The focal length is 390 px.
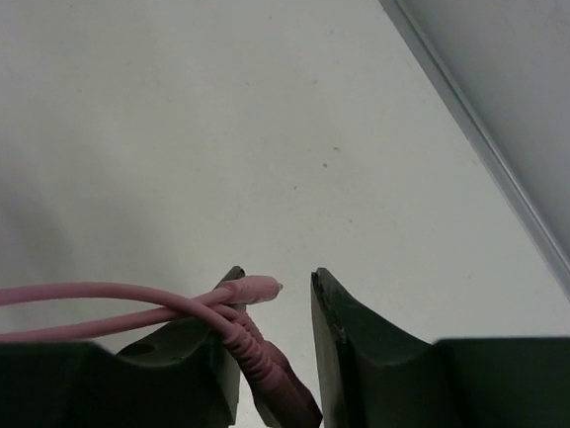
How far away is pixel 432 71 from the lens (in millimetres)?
546

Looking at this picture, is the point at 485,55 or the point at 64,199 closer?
the point at 64,199

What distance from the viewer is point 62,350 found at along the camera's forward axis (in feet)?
0.120

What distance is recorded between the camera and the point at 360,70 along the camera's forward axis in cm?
49.6

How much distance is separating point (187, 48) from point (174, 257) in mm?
237

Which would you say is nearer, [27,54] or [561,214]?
[27,54]

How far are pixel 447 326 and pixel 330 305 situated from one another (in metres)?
0.383

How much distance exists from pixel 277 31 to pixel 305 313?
338 millimetres

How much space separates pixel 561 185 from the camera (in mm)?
518

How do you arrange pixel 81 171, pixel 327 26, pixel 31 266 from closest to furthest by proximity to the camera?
pixel 31 266
pixel 81 171
pixel 327 26

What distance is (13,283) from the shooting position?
1.103ft

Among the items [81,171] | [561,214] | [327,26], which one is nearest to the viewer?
[81,171]

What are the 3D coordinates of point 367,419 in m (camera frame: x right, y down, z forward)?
(0.015, 0.036, 0.068)

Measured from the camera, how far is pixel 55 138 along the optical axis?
37.6 centimetres

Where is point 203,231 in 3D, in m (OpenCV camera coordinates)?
(-0.083, 0.018, 0.392)

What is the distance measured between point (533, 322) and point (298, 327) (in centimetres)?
30.5

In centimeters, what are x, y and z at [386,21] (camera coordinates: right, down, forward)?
(13.9, -26.4, 53.1)

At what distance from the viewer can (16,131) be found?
1.208ft

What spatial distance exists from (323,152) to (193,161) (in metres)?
0.149

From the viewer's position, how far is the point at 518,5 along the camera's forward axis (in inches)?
18.39

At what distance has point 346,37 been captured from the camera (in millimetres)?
504

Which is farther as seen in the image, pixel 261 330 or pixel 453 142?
pixel 453 142

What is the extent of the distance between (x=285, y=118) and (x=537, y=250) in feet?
1.247
